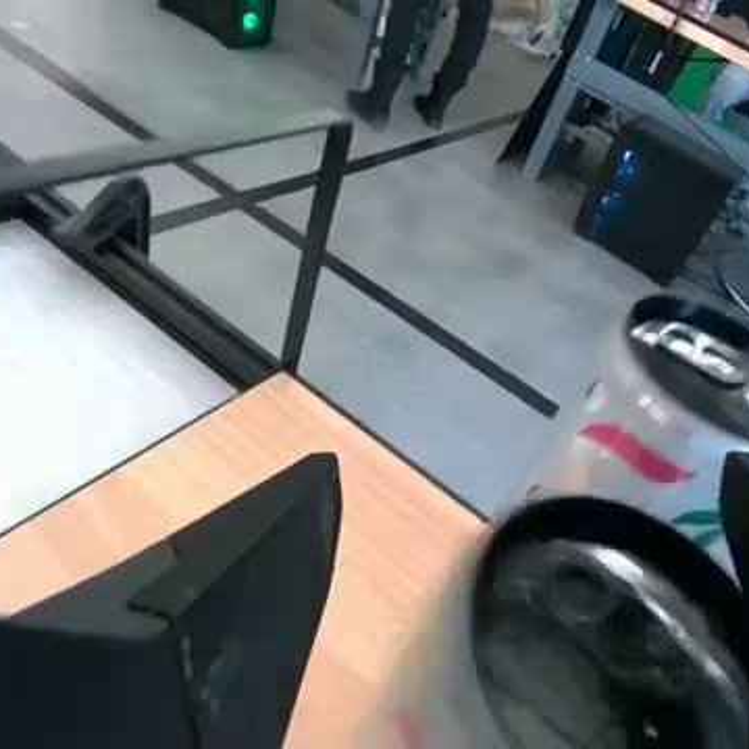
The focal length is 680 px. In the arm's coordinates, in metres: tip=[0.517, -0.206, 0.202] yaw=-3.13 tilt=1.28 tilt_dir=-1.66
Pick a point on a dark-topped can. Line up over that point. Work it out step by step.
Dark-topped can: pixel (612, 604)
Going straight down, the gripper lands at: (499, 556)
Gap right in the image ≈ 0.020 m
Gap up in the image ≈ -0.008 m
Image right, in the arm's axes = (cos(yaw), sin(yaw)) = (cos(-3.13), sin(-3.13)) = (-1.000, -0.012)
Image up, in the arm's axes = (-sin(yaw), cos(yaw)) = (0.012, -1.000)
Move = gap right × image right + gap up × image up = 0.020 × (-1.000, -0.012) + (-0.008) × (0.012, -1.000) = (-0.020, 0.008) m
New position = tip + move = (0.517, -0.206) + (-0.020, 0.008) = (0.497, -0.198) m
Length of the move = √((-0.020)² + 0.008²) = 0.022 m
Lined up already (within 0.02 m)? 0.022 ≥ 0.02, so no
